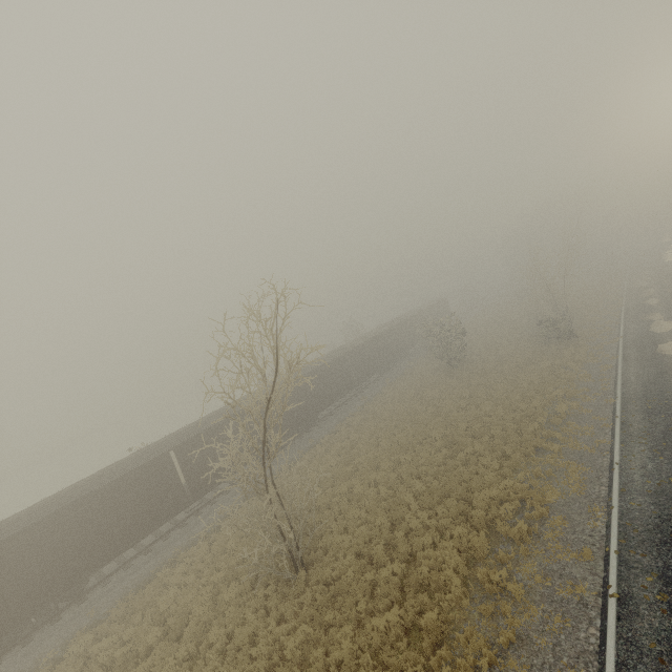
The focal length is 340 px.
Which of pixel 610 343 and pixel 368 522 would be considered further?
pixel 610 343

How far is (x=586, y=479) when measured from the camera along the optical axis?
14102 millimetres

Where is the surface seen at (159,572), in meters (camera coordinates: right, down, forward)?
(-8.82, 11.80, 16.75)

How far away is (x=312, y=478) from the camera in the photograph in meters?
21.3

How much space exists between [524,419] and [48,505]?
1000 inches

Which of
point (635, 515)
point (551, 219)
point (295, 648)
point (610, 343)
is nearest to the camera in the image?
point (295, 648)

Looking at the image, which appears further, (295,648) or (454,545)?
(454,545)

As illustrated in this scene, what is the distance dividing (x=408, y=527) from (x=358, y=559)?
251 centimetres

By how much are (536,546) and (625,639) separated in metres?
3.34

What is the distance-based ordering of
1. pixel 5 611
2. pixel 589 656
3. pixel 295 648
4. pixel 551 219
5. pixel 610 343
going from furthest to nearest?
pixel 551 219, pixel 610 343, pixel 5 611, pixel 295 648, pixel 589 656

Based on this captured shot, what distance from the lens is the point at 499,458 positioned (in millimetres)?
17406

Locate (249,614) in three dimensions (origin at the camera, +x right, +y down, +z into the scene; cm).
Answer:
(-330, 1062, 1280)

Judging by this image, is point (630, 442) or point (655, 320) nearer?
point (630, 442)

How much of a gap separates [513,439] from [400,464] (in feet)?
21.0

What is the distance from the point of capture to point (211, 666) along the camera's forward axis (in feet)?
37.2

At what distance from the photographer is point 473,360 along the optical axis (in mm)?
34438

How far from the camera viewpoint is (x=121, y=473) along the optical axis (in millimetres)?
17969

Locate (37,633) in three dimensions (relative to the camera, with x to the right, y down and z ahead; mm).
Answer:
(-13475, 13427, 15156)

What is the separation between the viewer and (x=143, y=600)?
15.1m

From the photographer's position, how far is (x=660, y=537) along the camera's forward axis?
10.5 m
